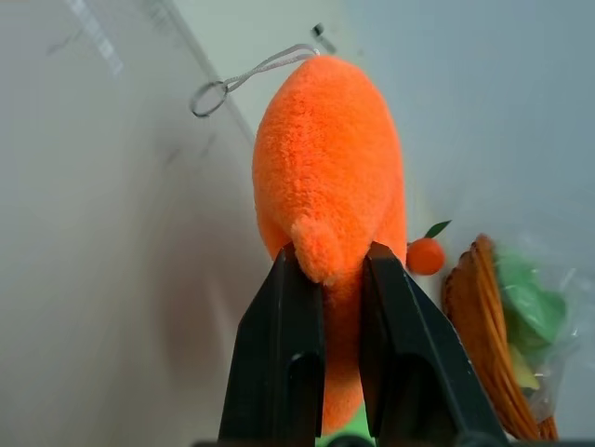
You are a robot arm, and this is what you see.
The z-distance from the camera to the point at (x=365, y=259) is 8.0 cm.
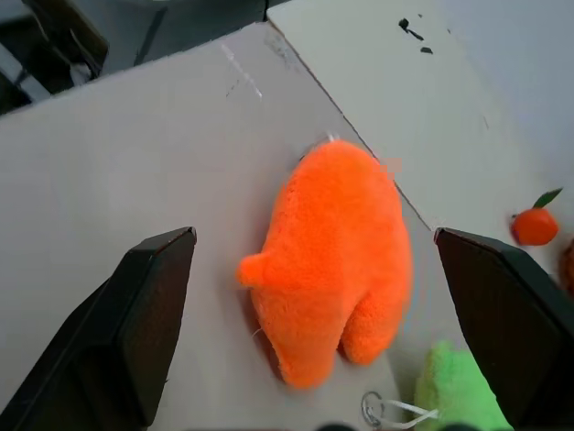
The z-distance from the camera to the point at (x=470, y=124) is 39.9 cm.
